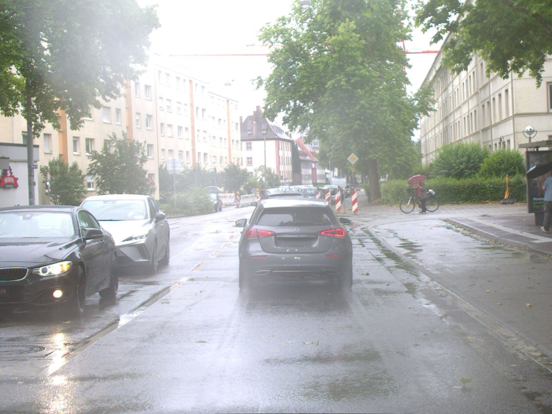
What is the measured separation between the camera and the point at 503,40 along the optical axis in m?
38.0

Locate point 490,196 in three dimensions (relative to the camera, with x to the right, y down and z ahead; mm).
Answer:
(10983, -551, 60353)

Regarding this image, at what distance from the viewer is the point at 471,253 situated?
88.9 feet

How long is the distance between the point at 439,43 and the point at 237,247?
15801mm

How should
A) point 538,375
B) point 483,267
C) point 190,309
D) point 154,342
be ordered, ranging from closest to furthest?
point 538,375 < point 154,342 < point 190,309 < point 483,267

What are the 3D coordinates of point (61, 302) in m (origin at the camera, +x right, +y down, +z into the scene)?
(-2.62, 1.16, 14.47)

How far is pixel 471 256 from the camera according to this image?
1011 inches

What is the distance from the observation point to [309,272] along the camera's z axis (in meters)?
17.5

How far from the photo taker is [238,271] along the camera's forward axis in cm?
1744

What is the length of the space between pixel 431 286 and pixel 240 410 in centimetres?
1102

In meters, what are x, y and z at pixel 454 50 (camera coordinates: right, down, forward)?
(4.89, -4.25, 32.34)

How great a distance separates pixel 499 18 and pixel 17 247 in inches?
750

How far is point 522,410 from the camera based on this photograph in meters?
8.22

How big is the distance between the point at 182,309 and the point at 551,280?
6846mm

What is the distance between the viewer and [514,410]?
8185 mm

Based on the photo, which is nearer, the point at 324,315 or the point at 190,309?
the point at 190,309

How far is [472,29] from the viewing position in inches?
1482

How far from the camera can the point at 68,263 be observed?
14.5m

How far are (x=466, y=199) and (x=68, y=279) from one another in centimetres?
4901

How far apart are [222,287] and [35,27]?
30.8m

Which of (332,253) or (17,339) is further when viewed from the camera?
(332,253)

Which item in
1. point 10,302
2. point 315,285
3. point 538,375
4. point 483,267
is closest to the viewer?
point 538,375

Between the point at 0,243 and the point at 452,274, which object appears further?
the point at 452,274
